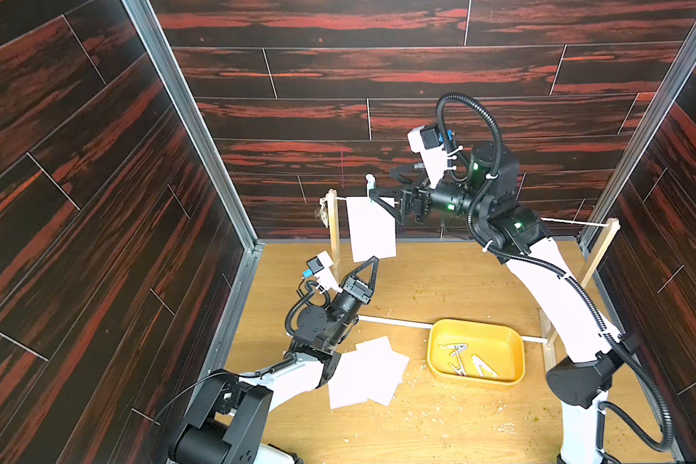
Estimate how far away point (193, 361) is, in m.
0.93
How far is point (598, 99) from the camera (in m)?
0.87
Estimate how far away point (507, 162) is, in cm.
48.6
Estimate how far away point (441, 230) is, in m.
1.23
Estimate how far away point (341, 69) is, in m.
0.81
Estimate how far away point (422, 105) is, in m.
0.87
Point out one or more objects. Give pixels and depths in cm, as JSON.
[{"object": "yellow plastic tray", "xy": [467, 351], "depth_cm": 96.1}]
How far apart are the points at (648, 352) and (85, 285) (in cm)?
129.3
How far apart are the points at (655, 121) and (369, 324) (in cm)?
93.3
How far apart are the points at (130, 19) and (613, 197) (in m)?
1.31
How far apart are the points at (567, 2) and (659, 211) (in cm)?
54.7
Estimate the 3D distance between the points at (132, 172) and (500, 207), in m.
0.74
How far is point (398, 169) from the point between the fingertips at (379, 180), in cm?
4.8
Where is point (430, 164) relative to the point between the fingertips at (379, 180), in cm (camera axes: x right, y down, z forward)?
8.3, -0.6, -7.3
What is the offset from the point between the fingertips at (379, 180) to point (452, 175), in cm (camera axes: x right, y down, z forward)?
12.0, 0.8, -5.7
